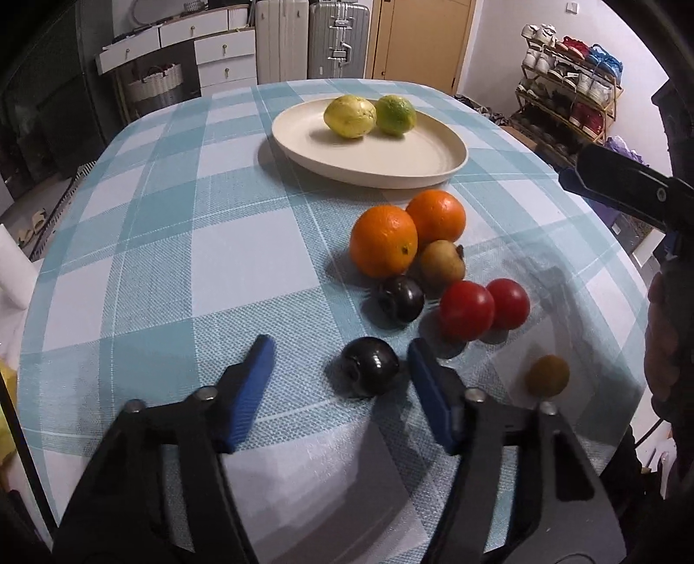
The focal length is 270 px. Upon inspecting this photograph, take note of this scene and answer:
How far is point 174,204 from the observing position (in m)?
0.22

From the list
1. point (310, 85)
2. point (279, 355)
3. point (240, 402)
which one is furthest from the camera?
point (310, 85)

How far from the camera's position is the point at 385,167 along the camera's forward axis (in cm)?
26.7

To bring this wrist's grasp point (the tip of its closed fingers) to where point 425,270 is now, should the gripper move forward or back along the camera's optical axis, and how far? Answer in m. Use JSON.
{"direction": "forward", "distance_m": 0.040}

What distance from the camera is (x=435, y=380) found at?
0.09 m

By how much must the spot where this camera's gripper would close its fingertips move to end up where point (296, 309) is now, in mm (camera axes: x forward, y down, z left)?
(35, -12, 27)

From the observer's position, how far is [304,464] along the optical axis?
0.360 ft

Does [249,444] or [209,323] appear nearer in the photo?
[249,444]

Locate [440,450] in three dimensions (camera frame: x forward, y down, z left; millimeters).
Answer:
(115, 98, -55)

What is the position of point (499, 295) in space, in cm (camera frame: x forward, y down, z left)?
(14.8, 1.5, -10.1)

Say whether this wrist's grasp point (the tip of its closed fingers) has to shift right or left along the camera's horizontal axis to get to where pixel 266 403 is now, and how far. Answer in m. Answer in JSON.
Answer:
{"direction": "left", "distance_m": 0.040}

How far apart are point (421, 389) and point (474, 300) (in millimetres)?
65

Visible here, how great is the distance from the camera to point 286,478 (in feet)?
0.34

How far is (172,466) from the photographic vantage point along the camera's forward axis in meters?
0.09

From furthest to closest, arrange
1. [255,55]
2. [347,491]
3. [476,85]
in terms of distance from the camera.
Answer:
[476,85] → [255,55] → [347,491]

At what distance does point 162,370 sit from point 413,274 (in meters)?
0.18

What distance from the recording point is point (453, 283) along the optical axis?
6.47 inches

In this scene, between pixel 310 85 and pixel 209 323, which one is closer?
pixel 209 323

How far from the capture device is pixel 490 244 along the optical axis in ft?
0.71

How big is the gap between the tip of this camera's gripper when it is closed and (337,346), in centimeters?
2.4

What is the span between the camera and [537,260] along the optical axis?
21.0cm

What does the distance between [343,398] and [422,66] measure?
291.5 centimetres

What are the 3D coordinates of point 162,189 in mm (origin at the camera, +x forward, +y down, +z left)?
(236, -90, 195)

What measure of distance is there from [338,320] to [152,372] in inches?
4.95

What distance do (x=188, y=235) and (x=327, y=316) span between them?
0.448 ft

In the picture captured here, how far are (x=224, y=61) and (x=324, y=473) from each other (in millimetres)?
1998

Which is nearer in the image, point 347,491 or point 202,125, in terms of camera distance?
point 347,491
